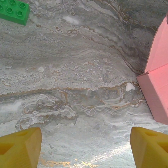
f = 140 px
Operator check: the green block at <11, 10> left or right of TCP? left
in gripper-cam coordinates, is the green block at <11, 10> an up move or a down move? up
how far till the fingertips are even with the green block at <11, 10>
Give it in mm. 189 mm
